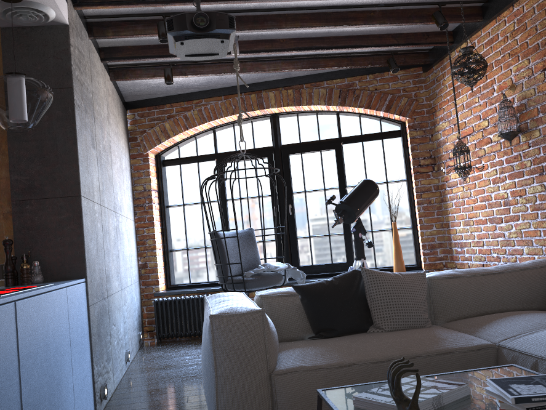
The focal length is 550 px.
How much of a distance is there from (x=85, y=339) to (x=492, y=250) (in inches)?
135

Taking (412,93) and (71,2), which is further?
(412,93)

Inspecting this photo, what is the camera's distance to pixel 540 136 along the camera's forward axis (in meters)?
4.01

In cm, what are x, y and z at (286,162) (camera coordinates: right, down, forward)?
(15, -49, 623)

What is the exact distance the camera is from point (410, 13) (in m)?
4.44

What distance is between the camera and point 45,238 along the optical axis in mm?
3246

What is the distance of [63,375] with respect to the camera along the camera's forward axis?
2565 millimetres

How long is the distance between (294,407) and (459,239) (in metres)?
3.40

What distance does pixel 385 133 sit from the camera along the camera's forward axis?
19.9ft

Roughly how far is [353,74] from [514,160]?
2.12 meters

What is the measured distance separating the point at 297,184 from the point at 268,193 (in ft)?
7.99

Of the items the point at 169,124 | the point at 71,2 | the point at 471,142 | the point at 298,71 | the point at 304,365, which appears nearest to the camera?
the point at 304,365

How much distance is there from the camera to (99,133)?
4187 millimetres

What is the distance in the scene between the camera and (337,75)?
232 inches

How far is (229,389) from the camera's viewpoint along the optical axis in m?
2.44

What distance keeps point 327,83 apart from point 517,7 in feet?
7.19

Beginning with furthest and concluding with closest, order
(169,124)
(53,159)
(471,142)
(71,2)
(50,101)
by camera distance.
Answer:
1. (169,124)
2. (471,142)
3. (71,2)
4. (53,159)
5. (50,101)

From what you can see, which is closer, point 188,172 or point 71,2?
point 71,2

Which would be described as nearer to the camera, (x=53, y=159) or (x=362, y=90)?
(x=53, y=159)

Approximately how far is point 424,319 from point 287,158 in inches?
134

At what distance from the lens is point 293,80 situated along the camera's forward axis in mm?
5962

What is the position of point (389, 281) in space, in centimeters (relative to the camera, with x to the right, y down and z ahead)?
(67, 44, 313)

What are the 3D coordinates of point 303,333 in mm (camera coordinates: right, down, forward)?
(176, 755, 3194)
